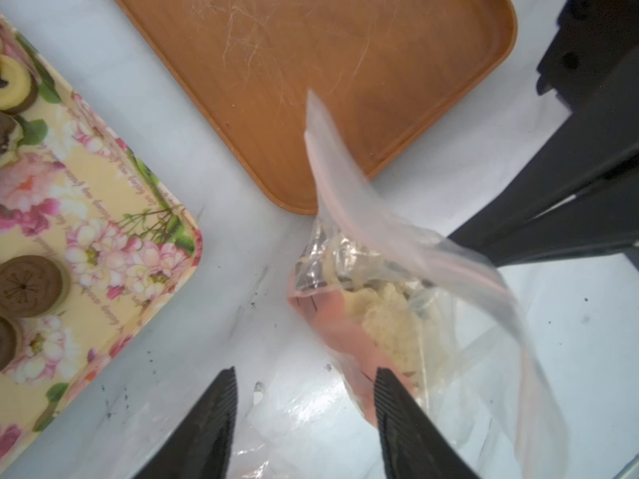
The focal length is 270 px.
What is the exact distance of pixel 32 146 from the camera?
0.476ft

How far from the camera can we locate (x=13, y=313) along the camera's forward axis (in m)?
0.13

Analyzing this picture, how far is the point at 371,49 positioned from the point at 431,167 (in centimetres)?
8.6

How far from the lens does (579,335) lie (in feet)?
0.65

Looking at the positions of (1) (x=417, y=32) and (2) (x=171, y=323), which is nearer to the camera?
(2) (x=171, y=323)

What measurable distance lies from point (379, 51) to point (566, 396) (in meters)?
0.26

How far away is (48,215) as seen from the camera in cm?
14.4

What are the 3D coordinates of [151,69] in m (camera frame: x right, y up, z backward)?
(-0.105, 0.100, -0.161)

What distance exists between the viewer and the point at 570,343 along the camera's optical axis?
0.20 meters

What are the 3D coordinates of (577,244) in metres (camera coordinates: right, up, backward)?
(0.067, -0.001, -0.073)

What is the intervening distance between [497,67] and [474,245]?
0.19 m

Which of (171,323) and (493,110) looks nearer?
(171,323)

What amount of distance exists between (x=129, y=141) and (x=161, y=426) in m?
0.16

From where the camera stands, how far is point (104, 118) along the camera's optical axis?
0.15 meters

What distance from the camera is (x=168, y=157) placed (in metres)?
0.16

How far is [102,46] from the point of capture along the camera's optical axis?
15.7cm

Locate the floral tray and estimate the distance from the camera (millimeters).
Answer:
(127, 232), 151 millimeters

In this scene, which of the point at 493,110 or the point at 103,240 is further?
the point at 493,110
